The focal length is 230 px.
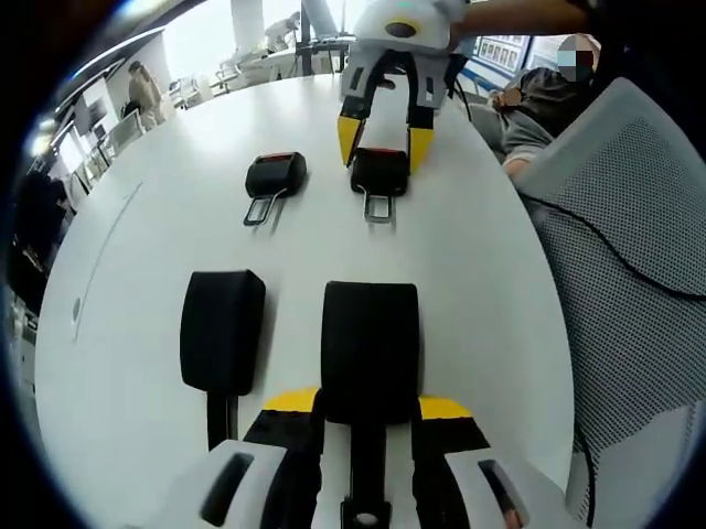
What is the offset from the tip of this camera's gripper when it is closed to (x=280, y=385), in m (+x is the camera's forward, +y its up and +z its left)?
(0.010, -0.003, 0.053)

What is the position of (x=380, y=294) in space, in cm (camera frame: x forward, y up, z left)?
(11.9, -0.6, -0.9)

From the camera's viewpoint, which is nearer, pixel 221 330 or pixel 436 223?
pixel 221 330

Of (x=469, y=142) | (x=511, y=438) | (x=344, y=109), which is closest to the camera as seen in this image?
(x=511, y=438)

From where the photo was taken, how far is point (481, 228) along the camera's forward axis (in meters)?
0.183

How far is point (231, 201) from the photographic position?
7.65 inches

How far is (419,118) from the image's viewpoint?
17.0 centimetres

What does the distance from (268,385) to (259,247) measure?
10.3cm

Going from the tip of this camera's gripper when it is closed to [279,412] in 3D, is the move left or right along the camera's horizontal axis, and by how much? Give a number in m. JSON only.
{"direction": "left", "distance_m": 0.037}

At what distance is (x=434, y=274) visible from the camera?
0.529 ft

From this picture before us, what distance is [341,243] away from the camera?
17.1 centimetres

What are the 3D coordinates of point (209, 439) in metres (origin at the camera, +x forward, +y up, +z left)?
(0.097, -0.098, 0.096)

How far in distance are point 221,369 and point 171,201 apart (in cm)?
23.5

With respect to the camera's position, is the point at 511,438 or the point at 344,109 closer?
the point at 511,438

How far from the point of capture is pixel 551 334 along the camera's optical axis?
140 millimetres

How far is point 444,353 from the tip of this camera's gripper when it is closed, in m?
0.054

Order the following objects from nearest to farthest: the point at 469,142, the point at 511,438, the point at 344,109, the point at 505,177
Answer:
the point at 511,438 < the point at 344,109 < the point at 505,177 < the point at 469,142

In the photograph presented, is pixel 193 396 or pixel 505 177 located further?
pixel 505 177

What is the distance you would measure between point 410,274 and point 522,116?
78.6 cm

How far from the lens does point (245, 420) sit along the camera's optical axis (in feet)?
0.370

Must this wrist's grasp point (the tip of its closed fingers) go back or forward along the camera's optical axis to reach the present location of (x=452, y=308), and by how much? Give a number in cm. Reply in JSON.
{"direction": "forward", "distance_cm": 3.5}

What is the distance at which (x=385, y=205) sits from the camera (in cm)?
19.0

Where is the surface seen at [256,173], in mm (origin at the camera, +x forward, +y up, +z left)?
(180, 99, 97)

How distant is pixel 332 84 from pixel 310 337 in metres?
0.513

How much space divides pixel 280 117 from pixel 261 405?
14.73 inches

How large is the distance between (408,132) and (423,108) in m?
0.029

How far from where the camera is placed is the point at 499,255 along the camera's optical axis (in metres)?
0.171
